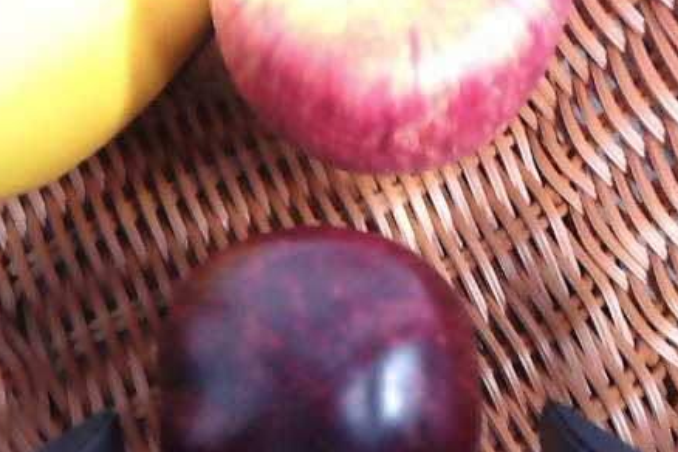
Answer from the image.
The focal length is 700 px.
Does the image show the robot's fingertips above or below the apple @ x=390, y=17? Below.
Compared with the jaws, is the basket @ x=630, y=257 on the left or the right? Right.
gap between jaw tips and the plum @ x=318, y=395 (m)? 0.026 m.
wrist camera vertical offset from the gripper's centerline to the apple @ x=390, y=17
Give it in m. Up by 0.067 m.
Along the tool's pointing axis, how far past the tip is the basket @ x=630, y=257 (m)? 0.046 m.
